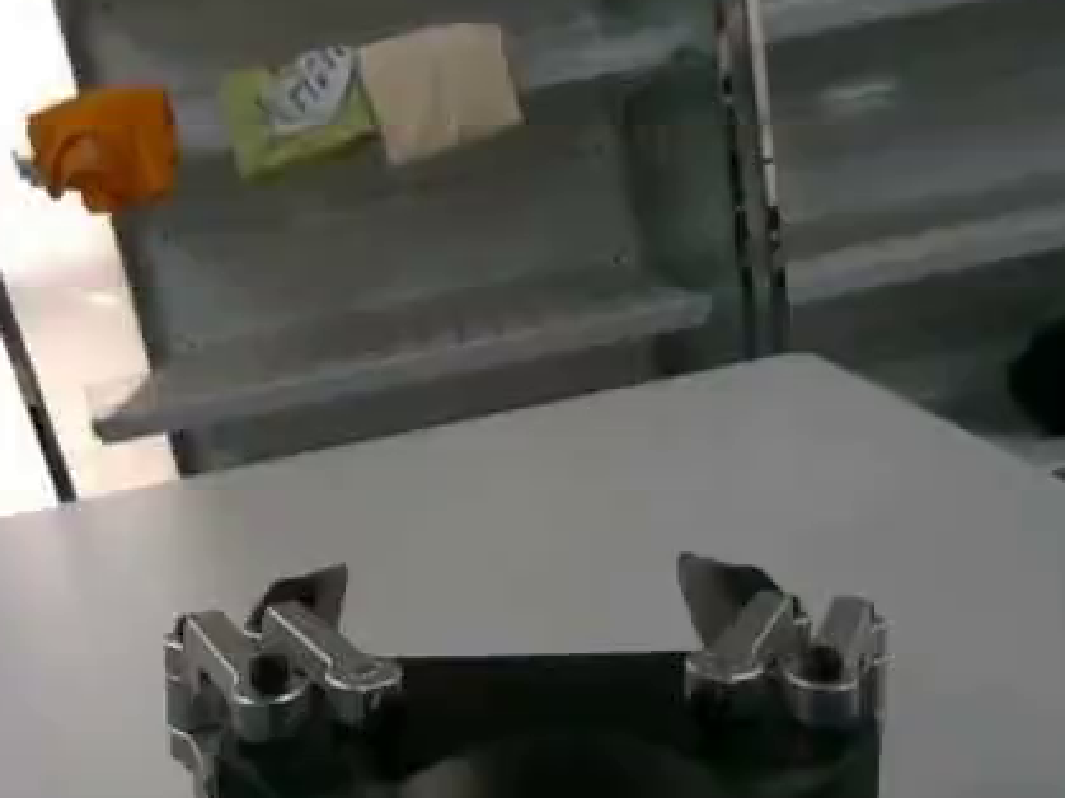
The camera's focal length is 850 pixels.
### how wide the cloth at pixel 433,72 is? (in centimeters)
approx. 18.4 cm

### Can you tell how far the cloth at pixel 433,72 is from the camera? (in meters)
approx. 1.107 m

